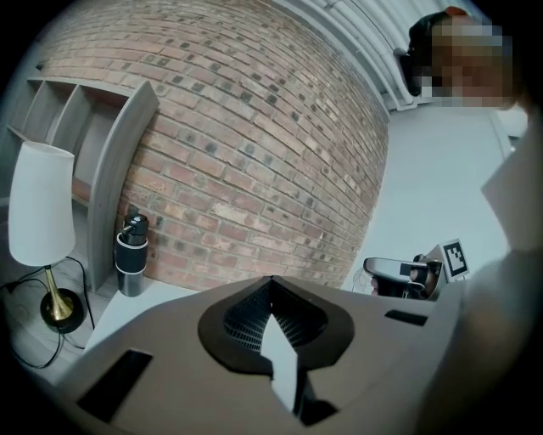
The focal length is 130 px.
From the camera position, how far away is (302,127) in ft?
1.577

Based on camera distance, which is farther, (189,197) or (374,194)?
(374,194)

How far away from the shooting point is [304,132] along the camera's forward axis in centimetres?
48.9

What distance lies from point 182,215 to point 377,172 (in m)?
1.263

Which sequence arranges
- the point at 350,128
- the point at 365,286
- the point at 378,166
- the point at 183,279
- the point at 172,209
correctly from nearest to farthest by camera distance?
the point at 172,209 → the point at 183,279 → the point at 365,286 → the point at 350,128 → the point at 378,166

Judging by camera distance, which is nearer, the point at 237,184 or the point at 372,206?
the point at 237,184

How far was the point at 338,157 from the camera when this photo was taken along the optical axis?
60.2cm

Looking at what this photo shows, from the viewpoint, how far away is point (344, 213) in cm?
70.8

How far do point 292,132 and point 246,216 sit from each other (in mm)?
384

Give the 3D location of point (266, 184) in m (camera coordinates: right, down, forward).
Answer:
(-0.014, -0.116, 0.471)

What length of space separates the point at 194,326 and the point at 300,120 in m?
0.651

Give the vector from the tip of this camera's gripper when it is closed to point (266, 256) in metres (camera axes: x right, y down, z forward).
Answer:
(-0.024, 0.120, 0.426)

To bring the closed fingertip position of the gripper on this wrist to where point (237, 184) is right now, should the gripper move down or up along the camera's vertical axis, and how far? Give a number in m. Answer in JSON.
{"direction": "up", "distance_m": 0.160}

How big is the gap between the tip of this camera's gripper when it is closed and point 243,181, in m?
0.381

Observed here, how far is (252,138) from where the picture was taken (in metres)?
0.412

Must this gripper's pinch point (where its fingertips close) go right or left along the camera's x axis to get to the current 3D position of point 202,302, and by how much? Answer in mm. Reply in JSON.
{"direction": "left", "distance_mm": 48}

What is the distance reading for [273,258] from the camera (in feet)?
1.818

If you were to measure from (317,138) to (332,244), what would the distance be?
58.3cm

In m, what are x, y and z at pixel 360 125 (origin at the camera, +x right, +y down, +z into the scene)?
(0.594, -0.602, 0.644)

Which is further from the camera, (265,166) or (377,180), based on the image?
(377,180)

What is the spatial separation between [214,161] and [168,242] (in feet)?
1.036

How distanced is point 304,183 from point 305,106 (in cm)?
35.9

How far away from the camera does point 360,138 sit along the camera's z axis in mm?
661

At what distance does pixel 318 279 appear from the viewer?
2.421 ft

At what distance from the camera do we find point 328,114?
52.5cm

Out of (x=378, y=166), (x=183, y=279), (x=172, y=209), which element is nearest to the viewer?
(x=172, y=209)

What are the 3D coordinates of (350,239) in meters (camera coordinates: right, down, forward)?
(0.556, 0.162, 0.799)
